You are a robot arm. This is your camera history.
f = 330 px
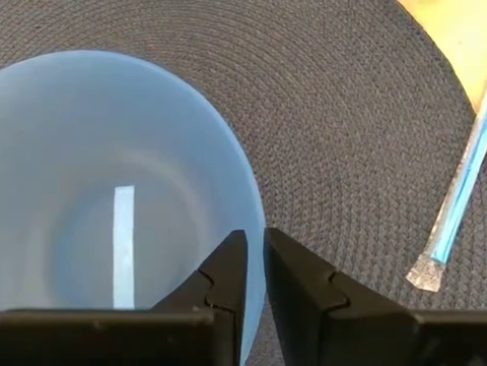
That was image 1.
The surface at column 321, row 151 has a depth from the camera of 184 millimetres.
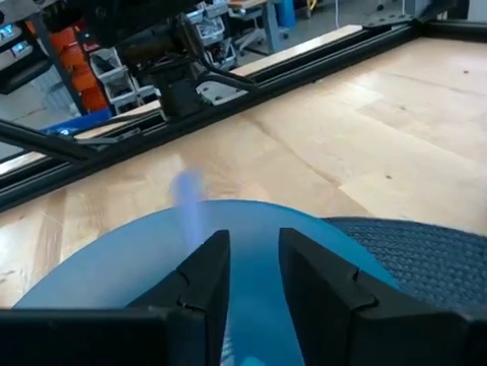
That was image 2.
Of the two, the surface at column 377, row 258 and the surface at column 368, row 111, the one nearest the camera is the surface at column 377, row 258.
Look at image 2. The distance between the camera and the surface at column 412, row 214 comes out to 228 millimetres.
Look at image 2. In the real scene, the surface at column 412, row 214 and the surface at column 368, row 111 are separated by 161 millimetres, point to point.
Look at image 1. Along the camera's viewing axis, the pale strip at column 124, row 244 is 177 millimetres out.
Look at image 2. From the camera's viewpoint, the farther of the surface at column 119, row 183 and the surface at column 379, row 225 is the surface at column 119, row 183.
